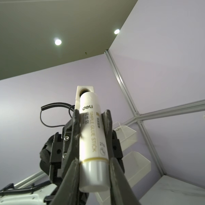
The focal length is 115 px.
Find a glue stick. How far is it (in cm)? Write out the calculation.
Position in the image: (91, 135)
Opposite edges: (79, 139), (105, 138)
Size in the image = sqrt((105 - 79)^2 + (139 - 138)^2) = 26 px
True size: about 2.3 cm
Depth = focal length * true size / size in the image = 115 * 2.3 / 26 = 10.2 cm
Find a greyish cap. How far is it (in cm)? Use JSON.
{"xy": [94, 175], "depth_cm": 7.2}
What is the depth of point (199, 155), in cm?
57.6
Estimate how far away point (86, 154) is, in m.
0.086
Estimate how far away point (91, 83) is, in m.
0.852
